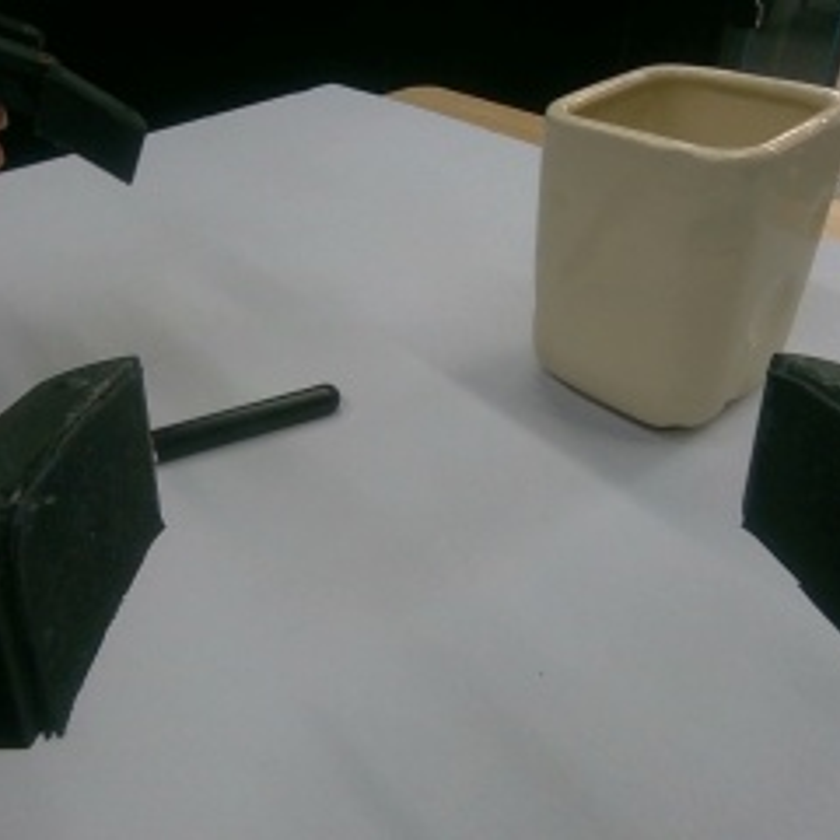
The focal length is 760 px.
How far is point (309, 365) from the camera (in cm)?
33.7
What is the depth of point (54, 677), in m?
0.074
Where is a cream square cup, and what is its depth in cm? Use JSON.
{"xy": [691, 169], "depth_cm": 22.3}
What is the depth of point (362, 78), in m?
0.893
